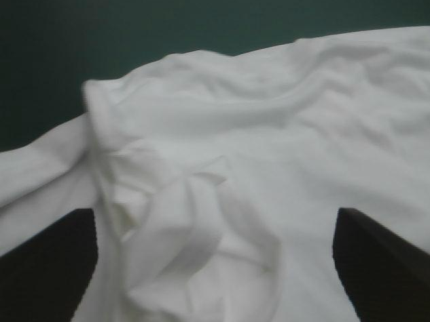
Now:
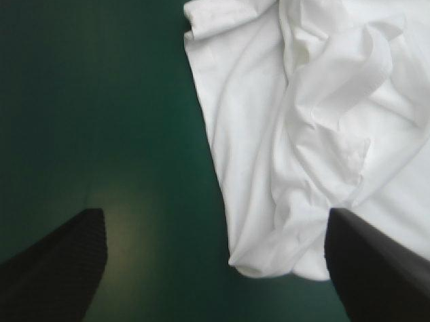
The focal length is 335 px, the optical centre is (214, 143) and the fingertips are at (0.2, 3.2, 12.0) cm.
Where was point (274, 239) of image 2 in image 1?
out of view
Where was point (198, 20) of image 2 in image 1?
out of view
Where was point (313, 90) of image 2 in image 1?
[144, 267]
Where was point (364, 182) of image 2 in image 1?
out of view
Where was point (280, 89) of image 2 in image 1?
[112, 254]
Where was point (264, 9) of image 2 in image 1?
[75, 161]
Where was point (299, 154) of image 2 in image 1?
out of view
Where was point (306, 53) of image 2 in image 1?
[129, 217]
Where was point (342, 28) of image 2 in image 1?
[166, 179]
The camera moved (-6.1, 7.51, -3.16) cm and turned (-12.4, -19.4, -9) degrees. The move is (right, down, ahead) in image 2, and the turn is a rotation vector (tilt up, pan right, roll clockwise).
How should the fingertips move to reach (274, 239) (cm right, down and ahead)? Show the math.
In image 1: out of view, so can't triangulate
Depth ≈ 25.7 cm
Right of the camera = (x - centre x) · depth / focal length = (274 - 214) · 25.7 / 335 = 4.6 cm
Down from the camera = (y - centre y) · depth / focal length = (239 - 143) · 25.7 / 335 = 7.4 cm
From the fingertips = (right, down, depth) - fingertips = (4.6, 7.4, 25.7) - (0.2, 3.2, 12.0) = (4.4, 4.2, 13.7) cm
Between the fingers? no
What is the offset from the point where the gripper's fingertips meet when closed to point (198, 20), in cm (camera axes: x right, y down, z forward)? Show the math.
In image 1: out of view, so can't triangulate
Depth ≈ 30.8 cm
Right of the camera = (x - centre x) · depth / focal length = (198 - 214) · 30.8 / 335 = -1.5 cm
Down from the camera = (y - centre y) · depth / focal length = (20 - 143) · 30.8 / 335 = -11.3 cm
From the fingertips = (right, down, depth) - fingertips = (-1.5, -11.3, 30.8) - (0.2, 3.2, 12.0) = (-1.7, -14.5, 18.8) cm
Between the fingers? no
